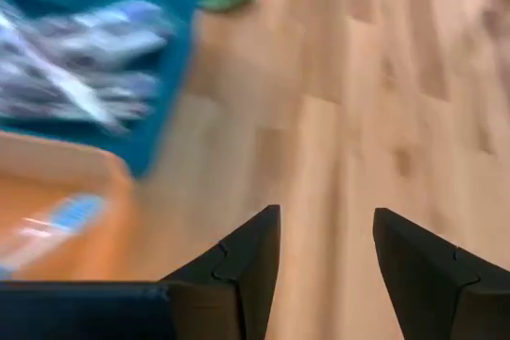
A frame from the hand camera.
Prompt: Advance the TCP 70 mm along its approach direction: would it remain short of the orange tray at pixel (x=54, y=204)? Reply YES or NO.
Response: YES.

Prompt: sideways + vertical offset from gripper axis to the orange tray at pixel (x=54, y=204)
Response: Left by 0.187 m / down by 0.039 m.

